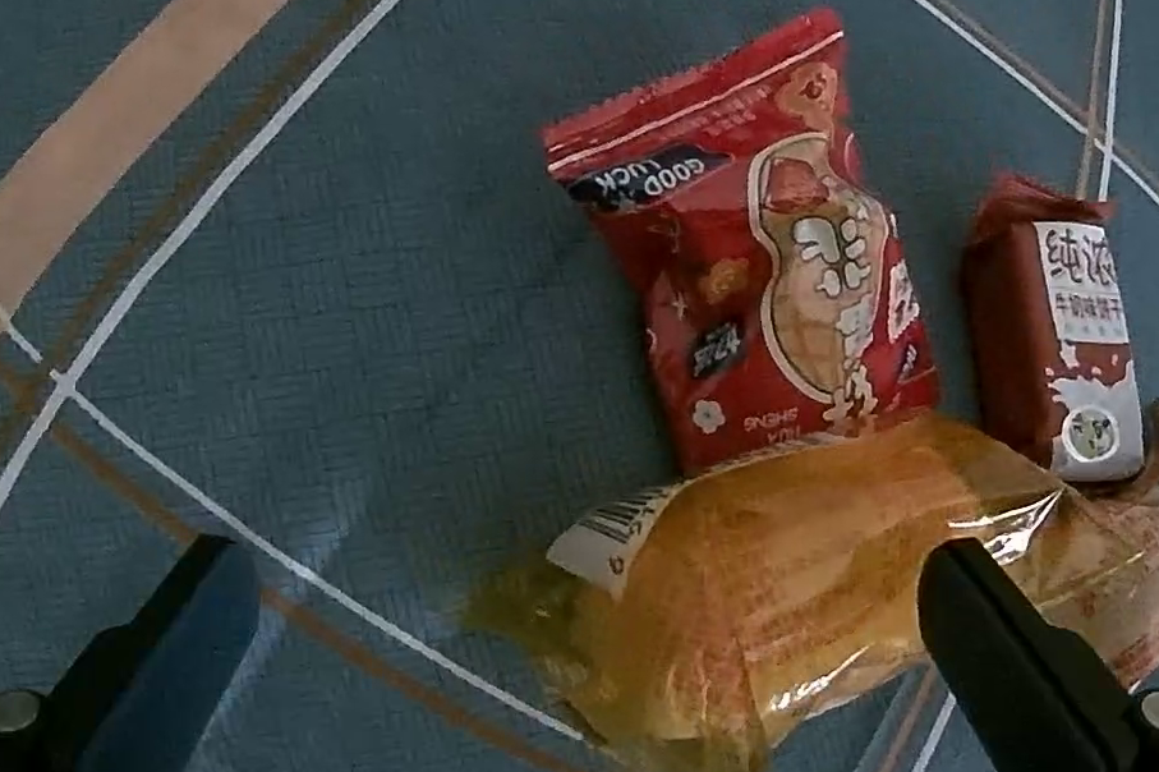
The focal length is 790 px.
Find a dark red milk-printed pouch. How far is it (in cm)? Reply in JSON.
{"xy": [1051, 349], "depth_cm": 15.8}
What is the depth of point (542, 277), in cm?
15.9
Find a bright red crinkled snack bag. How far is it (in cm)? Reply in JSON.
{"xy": [717, 177], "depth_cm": 13.2}
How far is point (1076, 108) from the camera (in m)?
0.22
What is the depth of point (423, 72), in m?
0.17
